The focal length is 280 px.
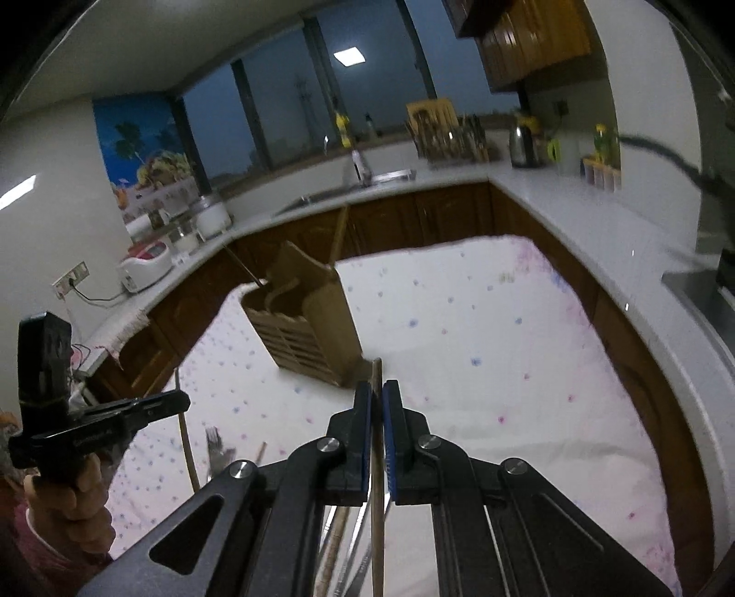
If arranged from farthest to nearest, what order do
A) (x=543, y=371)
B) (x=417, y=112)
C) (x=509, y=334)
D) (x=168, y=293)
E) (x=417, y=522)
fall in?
(x=417, y=112), (x=168, y=293), (x=509, y=334), (x=543, y=371), (x=417, y=522)

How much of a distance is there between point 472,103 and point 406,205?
3.427ft

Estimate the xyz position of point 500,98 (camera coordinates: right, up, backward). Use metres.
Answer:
(0.865, 1.469, -1.347)

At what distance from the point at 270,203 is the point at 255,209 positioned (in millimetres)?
141

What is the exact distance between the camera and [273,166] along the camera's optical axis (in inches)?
74.73

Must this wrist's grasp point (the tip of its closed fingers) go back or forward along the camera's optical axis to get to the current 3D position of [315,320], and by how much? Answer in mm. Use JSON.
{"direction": "forward", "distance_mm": 197}

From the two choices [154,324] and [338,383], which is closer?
[338,383]

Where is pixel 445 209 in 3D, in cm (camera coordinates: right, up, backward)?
(34.7, 50.3, -125.8)

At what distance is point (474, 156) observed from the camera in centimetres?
142.8

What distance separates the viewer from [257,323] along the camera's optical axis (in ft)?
1.298

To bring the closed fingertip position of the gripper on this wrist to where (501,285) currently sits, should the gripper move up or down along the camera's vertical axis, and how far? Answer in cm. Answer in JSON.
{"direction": "up", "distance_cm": 8.9}

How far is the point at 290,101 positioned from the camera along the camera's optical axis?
1584 millimetres

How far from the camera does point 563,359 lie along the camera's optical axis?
0.304 metres

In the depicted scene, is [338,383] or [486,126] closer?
[338,383]

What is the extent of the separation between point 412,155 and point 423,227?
0.627 m

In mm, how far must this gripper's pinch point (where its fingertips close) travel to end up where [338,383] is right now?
261

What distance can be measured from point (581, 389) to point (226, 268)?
164.4cm

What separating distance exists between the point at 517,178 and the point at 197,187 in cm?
241.7

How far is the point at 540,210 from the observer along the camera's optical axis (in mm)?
603

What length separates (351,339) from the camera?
0.390 m

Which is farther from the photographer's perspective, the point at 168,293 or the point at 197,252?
the point at 197,252

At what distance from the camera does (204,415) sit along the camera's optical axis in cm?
39.0

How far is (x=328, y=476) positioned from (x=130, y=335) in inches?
47.28

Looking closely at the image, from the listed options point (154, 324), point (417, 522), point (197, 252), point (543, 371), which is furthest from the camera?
point (197, 252)

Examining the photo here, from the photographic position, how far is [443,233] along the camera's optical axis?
1331 mm

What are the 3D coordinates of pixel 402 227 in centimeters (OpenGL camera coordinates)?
(14.3, 43.2, -134.4)

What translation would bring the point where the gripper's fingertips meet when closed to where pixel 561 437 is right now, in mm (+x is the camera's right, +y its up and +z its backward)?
(195, -91, -97)
